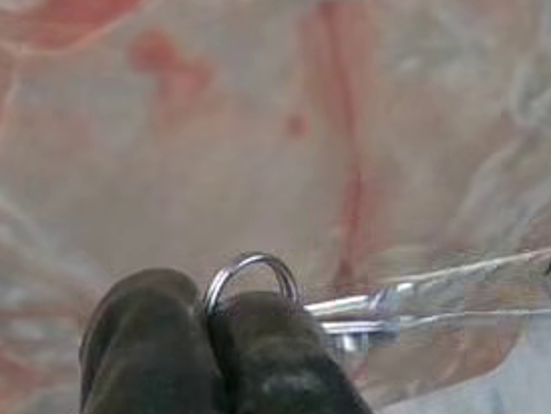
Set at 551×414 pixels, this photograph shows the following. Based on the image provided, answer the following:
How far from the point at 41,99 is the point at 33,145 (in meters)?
0.023

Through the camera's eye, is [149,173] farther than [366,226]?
No

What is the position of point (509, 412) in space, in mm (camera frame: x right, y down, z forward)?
(249, 222, 893)

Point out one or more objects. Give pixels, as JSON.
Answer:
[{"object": "silver key ring", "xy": [252, 274]}]

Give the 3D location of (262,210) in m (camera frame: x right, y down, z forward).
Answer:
(-0.008, 0.002, 0.421)

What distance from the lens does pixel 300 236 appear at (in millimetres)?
445

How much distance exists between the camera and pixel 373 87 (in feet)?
1.297

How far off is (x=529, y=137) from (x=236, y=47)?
193 millimetres

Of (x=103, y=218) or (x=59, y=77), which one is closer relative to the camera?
(x=59, y=77)

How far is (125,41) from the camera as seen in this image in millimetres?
326

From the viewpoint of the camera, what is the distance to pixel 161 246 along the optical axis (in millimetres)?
411

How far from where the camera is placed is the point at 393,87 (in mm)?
400

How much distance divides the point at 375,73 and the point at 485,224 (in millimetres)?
155

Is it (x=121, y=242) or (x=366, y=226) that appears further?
(x=366, y=226)

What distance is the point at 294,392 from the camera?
0.067 metres

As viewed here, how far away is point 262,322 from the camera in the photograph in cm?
8.0

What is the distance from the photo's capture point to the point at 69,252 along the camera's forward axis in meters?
0.389

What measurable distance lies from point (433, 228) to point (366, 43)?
0.486 ft
